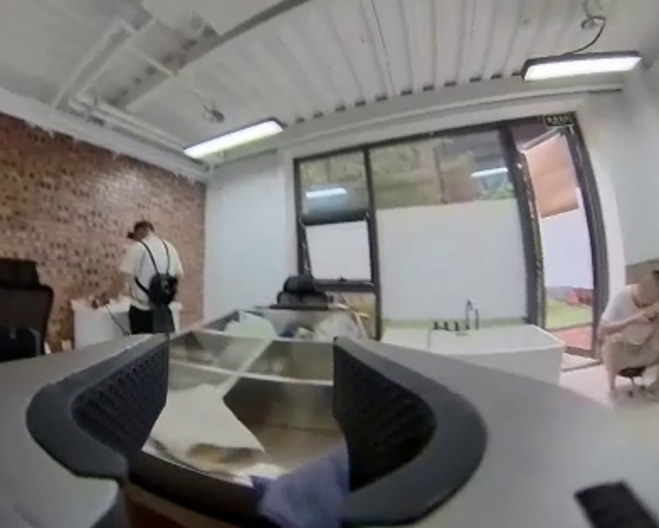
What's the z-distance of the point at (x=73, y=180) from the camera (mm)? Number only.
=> 1602
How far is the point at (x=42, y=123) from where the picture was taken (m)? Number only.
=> 1.133
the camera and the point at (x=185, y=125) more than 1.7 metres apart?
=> Yes
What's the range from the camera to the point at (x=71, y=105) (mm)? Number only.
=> 1180
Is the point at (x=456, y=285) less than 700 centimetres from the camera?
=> Yes
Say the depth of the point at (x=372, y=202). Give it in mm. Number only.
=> 3126
